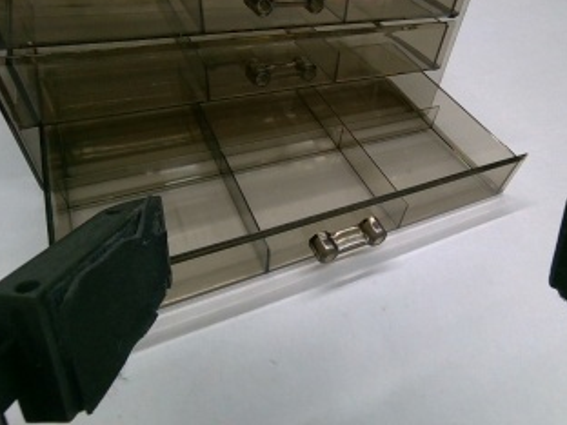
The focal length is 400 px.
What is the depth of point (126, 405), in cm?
13.3
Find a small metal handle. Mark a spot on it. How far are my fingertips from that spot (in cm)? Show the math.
Where the fingertips would meet: pixel (367, 233), depth ≈ 11.4 cm
Small metal handle: pixel (346, 238), depth ≈ 17.6 cm
Ahead = object depth − fingertip depth = 17.6 − 11.4 = 6.2 cm
Right of the fingertips ≈ -0.4 cm
Down from the fingertips ≈ 0.6 cm
Distance = √(ahead² + right² + down²) = √(6.2² + (-0.4)² + 0.6²) = 6.2 cm
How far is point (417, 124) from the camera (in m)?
0.273
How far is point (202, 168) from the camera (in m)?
0.214
